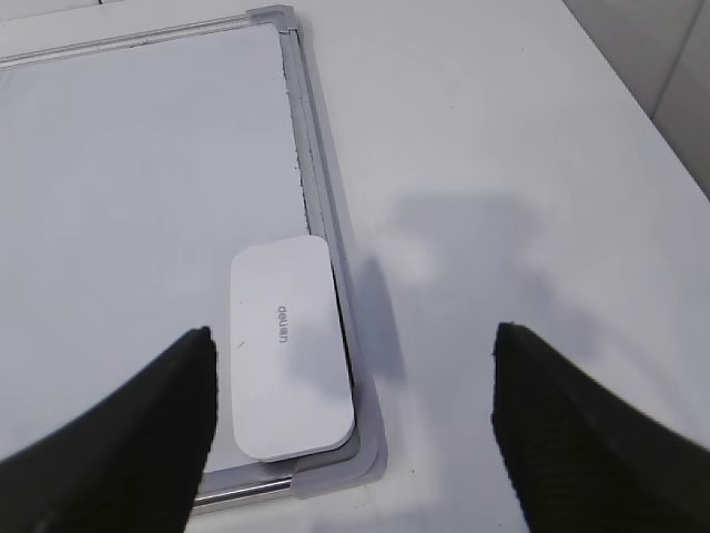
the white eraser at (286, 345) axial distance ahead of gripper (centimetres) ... 15
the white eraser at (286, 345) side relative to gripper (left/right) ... left
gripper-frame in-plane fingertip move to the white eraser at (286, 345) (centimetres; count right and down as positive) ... (-3, 10)
